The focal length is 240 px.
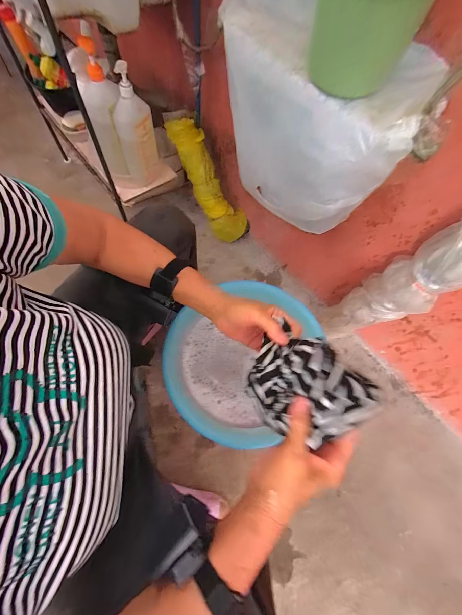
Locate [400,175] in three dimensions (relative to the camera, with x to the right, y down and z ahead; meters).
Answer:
(0.324, -0.252, 0.482)

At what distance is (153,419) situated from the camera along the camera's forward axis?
737mm

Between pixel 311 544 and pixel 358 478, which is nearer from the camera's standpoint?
pixel 311 544

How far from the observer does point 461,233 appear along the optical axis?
40.3cm

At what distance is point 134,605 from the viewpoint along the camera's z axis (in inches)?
9.06

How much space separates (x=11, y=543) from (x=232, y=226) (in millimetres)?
888

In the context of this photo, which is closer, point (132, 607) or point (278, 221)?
point (132, 607)

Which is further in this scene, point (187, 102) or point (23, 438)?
point (187, 102)

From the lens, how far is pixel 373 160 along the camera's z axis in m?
0.406

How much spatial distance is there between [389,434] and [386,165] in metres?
0.756

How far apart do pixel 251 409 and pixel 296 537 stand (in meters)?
0.441

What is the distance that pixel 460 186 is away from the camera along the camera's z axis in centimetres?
43.2

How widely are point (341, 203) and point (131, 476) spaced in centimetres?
64.8

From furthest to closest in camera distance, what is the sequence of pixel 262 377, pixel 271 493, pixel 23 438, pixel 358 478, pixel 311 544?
1. pixel 358 478
2. pixel 311 544
3. pixel 262 377
4. pixel 271 493
5. pixel 23 438

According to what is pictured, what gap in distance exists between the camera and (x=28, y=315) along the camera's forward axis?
8.55 inches

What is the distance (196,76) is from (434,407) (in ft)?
3.857

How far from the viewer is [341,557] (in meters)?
0.629

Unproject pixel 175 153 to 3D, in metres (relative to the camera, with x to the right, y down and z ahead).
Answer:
(-0.205, -0.561, 0.900)

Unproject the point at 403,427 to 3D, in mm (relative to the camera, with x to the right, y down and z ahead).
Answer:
(539, 380, 763)

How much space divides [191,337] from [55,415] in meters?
0.349

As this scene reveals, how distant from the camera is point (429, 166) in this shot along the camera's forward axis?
1.458 feet

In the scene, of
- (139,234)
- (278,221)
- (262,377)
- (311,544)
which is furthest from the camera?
(278,221)

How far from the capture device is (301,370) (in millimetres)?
253
